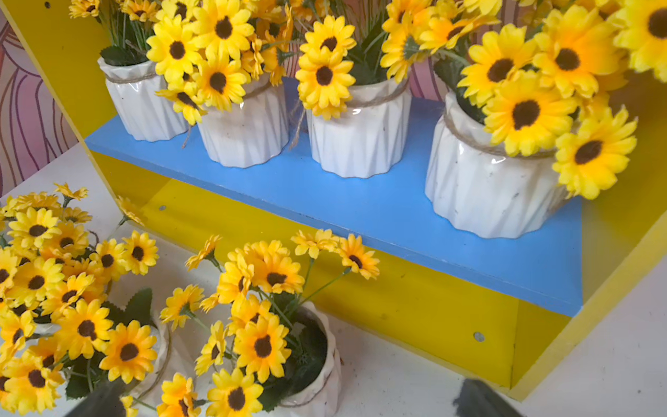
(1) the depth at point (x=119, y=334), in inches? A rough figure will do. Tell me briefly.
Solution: Point (x=119, y=334) lies at roughly 9 inches from the camera.
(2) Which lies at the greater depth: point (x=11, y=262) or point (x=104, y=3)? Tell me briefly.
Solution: For point (x=11, y=262) versus point (x=104, y=3), the deeper object is point (x=104, y=3).
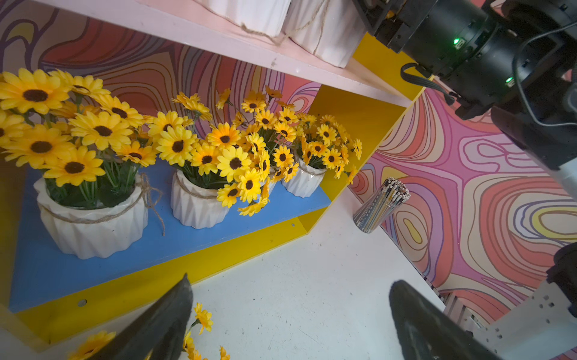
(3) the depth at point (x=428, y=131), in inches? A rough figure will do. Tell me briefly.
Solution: Point (x=428, y=131) lies at roughly 27 inches from the camera.
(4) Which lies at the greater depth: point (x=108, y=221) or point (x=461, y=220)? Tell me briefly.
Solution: For point (x=108, y=221) versus point (x=461, y=220), the deeper object is point (x=461, y=220).
